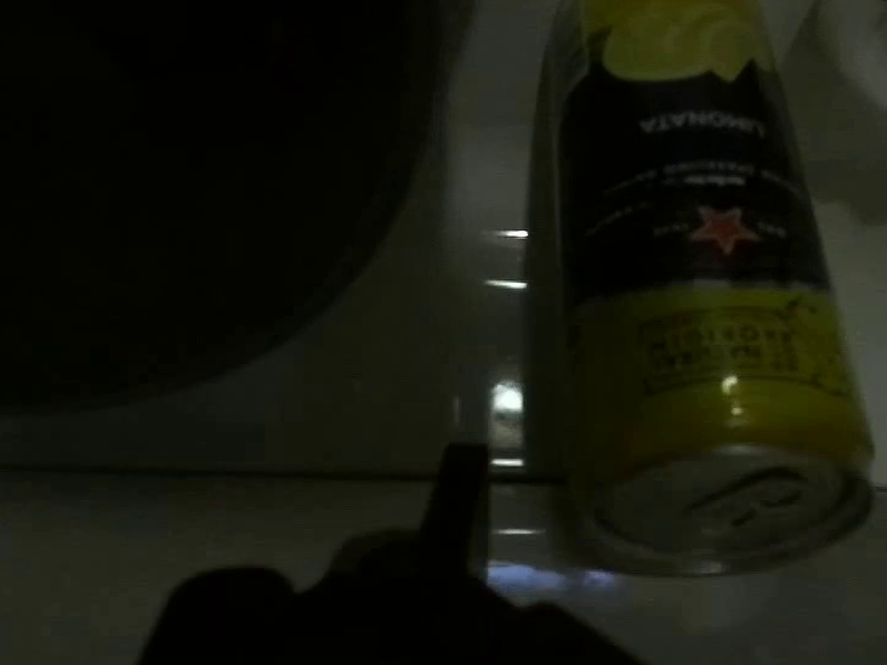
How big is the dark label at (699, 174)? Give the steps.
Physical size ≈ 4.8 cm
Opposite edges: (560, 185), (797, 168)
Size in the image = √((797 - 560)² + (185 - 168)²) = 238 px
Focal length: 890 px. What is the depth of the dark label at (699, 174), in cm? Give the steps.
Distance from the camera = focal length · physical size / size in the image = 890 · 4.8 / 238 = 17.9 cm
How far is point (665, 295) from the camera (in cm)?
15.5
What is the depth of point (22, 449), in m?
0.255
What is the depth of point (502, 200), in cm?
27.0
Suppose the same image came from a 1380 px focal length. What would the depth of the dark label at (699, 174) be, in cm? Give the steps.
Distance from the camera = focal length · physical size / size in the image = 1380 · 4.8 / 238 = 27.8 cm
